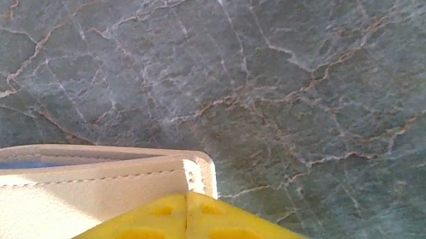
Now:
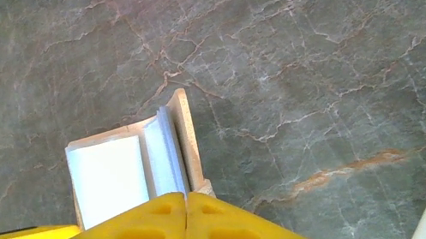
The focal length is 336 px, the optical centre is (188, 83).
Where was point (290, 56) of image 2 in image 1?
[218, 86]
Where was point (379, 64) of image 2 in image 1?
[384, 119]
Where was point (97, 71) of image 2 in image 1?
out of view
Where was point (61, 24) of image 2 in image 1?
out of view
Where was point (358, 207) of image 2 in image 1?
out of view
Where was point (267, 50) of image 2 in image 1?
[175, 70]
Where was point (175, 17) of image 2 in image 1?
out of view
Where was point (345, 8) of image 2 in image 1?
[332, 3]
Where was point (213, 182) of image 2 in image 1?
out of view
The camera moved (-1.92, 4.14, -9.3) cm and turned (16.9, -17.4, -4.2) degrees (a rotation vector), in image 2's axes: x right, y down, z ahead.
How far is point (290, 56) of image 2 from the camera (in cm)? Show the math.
In image 1: (218, 86)
Lens distortion: small
Without the rotation = (218, 86) rotated by (-16.9, 17.4, 4.2) degrees = (328, 200)
Parallax in y = 200 - 56 = 144 px
Pixels from centre = 200 - 83 = 117 px
Depth = (focal length * move down - pixels from centre * move ahead) / parallax = (336 * 4.14 - 117 * (-9.3)) / 144 = (1391.04 - (-1088.1)) / 144 = 2479.14 / 144 = 17.2 cm
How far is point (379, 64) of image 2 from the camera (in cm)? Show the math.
In image 1: (384, 119)
Lens distortion: small
Without the rotation = (384, 119) rotated by (-16.9, 17.4, 4.2) degrees = (582, 281)
Parallax in y = 281 - 64 = 217 px
Pixels from centre = 281 - 83 = 198 px
Depth = (focal length * move down - pixels from centre * move ahead) / parallax = (336 * 4.14 - 198 * (-9.3)) / 217 = (1391.04 - (-1841.4)) / 217 = 3232.44 / 217 = 14.9 cm
